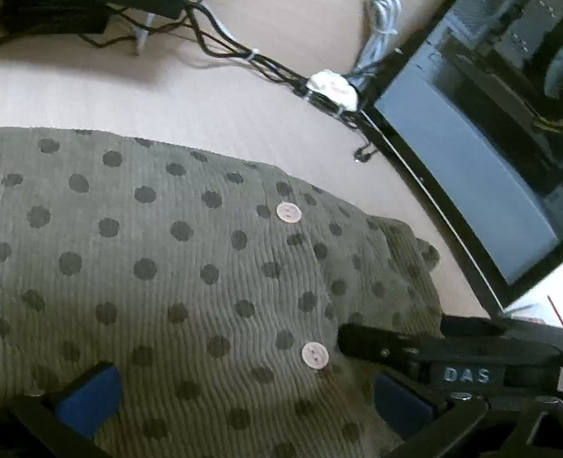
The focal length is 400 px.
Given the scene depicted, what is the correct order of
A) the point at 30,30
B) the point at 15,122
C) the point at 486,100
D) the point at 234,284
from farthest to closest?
the point at 486,100
the point at 30,30
the point at 15,122
the point at 234,284

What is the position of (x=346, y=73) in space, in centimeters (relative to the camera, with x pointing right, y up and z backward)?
(10.3, 23.8, -58.4)

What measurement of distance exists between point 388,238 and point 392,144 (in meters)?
0.286

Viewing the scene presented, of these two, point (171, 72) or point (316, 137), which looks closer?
point (171, 72)

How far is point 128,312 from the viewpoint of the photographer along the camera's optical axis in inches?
5.34

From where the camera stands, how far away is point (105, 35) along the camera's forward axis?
0.349m

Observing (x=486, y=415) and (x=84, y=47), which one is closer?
(x=486, y=415)

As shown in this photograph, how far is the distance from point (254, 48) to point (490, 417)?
0.464 meters

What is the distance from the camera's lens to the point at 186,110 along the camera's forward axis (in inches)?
13.08

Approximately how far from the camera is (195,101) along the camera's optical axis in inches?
13.90

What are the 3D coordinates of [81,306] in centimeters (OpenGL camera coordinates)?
(-6.8, -2.6, -12.5)

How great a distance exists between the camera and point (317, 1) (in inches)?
18.71

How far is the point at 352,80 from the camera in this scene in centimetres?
57.0

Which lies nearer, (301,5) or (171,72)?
(171,72)

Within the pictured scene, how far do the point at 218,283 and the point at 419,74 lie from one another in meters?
0.454

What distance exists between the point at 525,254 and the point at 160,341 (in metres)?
0.381

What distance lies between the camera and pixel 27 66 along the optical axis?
25.6 cm

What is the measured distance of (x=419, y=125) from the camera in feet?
1.620

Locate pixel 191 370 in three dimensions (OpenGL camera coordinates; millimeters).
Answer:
(-33, -52, -141)

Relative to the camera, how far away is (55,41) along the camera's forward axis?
30.1 cm

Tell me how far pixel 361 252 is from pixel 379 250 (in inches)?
0.95

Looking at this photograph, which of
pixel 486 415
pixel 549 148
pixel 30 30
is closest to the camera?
pixel 486 415

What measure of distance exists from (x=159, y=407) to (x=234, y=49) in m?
0.436
